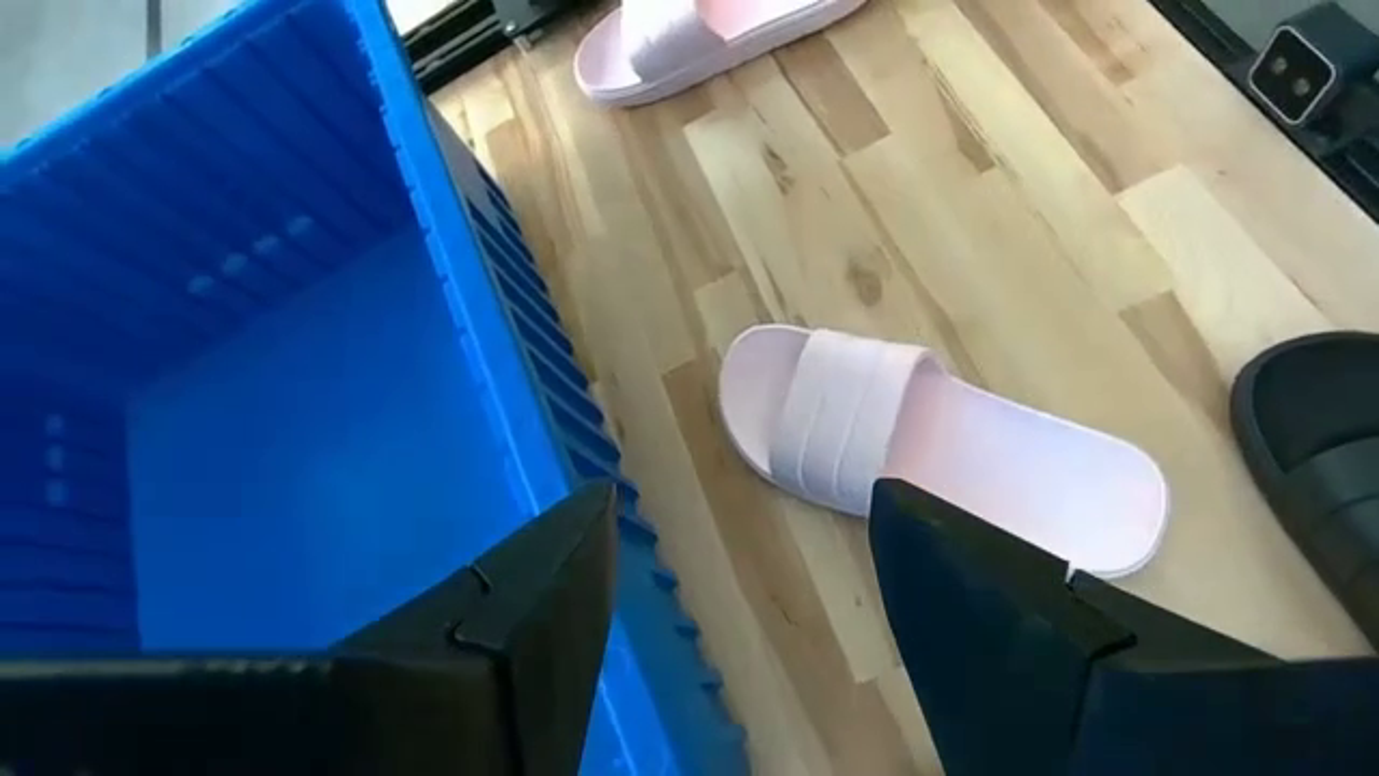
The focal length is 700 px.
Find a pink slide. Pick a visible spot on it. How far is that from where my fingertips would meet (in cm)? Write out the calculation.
Where the fingertips would meet: pixel (759, 516), depth ≈ 11.0 cm
Pink slide: pixel (850, 412), depth ≈ 37.5 cm
Forward = object depth − fingertip depth = 37.5 − 11.0 = 26.5 cm
Right of the fingertips ≈ 7.3 cm
Down from the fingertips ≈ -0.9 cm
Total distance = √(forward² + right² + down²) = √(26.5² + 7.3² + (-0.9)²) = 27.5 cm
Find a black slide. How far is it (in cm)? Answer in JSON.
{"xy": [1304, 395], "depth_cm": 33.2}
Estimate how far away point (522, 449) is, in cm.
27.1
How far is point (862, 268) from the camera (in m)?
0.463
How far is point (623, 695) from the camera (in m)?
0.229
